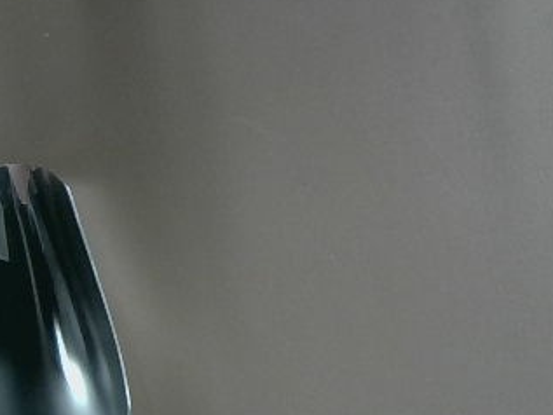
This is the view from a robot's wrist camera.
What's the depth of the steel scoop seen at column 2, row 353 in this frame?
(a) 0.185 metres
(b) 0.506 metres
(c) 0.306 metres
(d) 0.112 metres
c
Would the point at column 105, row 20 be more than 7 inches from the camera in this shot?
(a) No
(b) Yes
b
